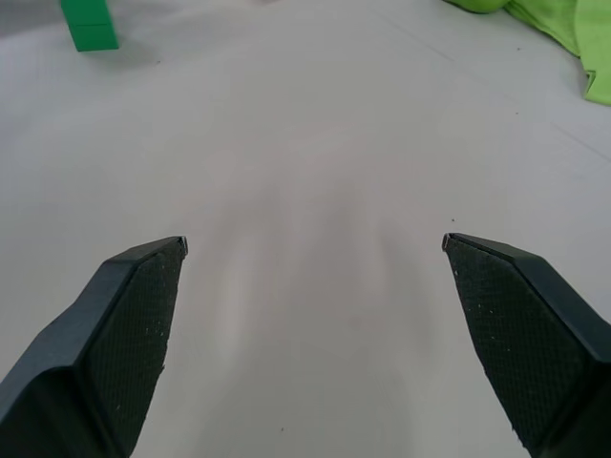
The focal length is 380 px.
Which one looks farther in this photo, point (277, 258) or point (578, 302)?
point (277, 258)

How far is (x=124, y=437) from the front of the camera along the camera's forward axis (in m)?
0.065

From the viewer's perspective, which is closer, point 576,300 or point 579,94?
point 576,300

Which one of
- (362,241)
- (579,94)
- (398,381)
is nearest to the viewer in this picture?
(398,381)

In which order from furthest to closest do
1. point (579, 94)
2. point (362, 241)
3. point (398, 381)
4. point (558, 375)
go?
point (579, 94) > point (362, 241) > point (398, 381) > point (558, 375)

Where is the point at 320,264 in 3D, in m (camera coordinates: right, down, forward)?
(0.010, 0.019, 0.190)

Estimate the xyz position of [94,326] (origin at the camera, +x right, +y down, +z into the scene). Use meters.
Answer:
(-0.033, 0.016, 0.060)

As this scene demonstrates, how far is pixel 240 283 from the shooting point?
0.588 ft

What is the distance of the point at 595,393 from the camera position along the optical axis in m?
0.056

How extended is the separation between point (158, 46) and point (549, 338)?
31.6cm

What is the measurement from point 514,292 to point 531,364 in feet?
0.043

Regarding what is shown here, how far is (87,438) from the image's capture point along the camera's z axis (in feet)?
0.198

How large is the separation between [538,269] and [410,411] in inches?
3.51

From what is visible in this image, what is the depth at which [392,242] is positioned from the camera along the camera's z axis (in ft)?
0.655

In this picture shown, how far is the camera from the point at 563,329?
0.061 metres

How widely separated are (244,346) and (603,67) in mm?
408

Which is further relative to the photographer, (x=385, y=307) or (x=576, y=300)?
(x=385, y=307)

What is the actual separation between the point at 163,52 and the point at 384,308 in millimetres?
252

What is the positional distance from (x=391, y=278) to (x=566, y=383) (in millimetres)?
124

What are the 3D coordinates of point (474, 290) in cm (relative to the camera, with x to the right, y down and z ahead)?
(4.1, 1.5, 8.8)

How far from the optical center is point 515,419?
2.82 inches

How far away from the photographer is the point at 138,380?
2.79 inches

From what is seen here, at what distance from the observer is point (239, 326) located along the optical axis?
16.4cm
